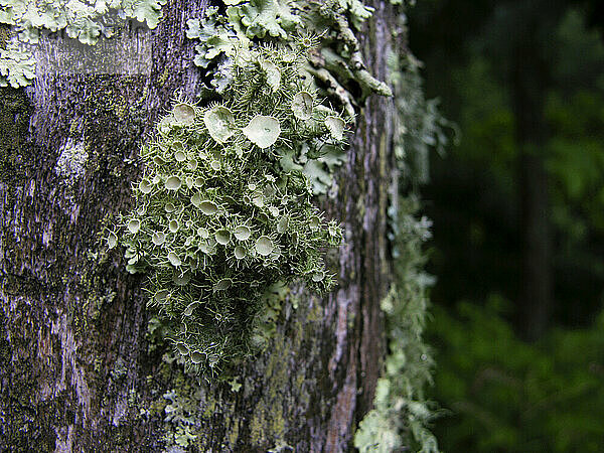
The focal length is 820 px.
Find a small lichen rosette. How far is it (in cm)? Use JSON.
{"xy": [231, 207], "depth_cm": 21.7}
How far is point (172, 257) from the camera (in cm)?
21.4
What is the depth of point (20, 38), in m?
0.22
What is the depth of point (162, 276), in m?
0.22
